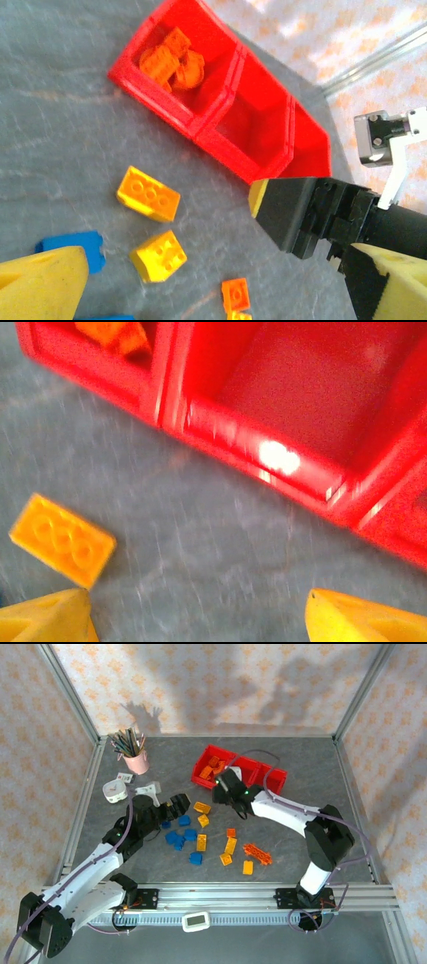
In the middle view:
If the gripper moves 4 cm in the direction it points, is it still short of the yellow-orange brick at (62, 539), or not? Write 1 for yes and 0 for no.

1

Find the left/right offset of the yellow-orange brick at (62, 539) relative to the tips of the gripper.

Left 8.5 cm.

